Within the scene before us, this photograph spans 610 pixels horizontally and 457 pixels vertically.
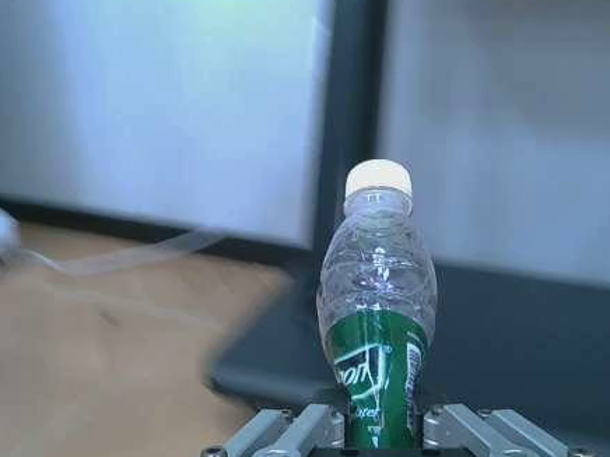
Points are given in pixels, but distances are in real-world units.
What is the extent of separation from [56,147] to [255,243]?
48.2cm

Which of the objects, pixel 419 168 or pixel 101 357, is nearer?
pixel 101 357

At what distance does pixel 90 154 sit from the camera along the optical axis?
1169 millimetres

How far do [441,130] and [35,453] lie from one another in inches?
27.52

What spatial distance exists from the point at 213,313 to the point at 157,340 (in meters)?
0.113

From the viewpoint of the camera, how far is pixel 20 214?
4.128 ft

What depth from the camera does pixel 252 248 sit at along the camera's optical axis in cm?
106.6

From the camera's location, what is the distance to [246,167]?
1034 mm

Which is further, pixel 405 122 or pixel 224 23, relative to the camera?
pixel 224 23

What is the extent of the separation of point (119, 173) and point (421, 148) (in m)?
0.620

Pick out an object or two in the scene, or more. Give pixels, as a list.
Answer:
- bottle [377,303]

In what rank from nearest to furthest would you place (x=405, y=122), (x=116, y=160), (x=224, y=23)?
(x=405, y=122) < (x=224, y=23) < (x=116, y=160)

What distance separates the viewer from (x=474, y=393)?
1.814 feet

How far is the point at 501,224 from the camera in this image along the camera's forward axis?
2.847 feet

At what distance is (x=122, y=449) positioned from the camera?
23.31 inches

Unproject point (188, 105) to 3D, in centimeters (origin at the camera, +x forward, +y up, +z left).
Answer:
(104.8, 22.3, 21.1)

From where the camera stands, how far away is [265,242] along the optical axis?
3.461 feet

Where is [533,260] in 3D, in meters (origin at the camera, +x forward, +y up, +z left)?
(0.860, -0.051, -0.369)
